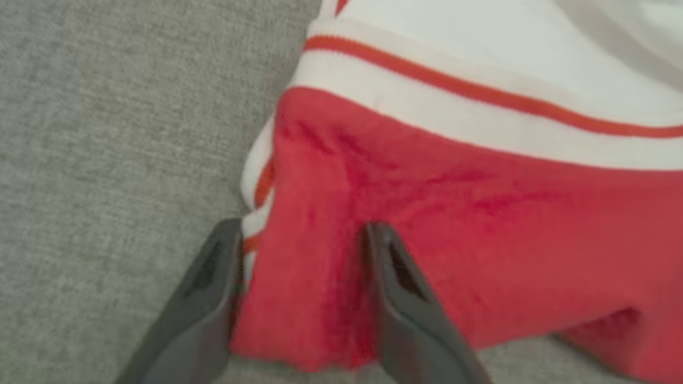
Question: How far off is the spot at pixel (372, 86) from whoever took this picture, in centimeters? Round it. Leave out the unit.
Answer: 11

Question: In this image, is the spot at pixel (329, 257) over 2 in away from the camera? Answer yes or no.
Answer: Yes.

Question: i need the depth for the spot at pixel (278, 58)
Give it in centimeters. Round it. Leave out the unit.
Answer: 12

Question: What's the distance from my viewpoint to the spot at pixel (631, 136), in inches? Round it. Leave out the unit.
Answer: 5

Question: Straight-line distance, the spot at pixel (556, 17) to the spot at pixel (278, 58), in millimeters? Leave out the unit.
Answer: 89

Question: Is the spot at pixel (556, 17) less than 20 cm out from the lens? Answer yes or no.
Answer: Yes.

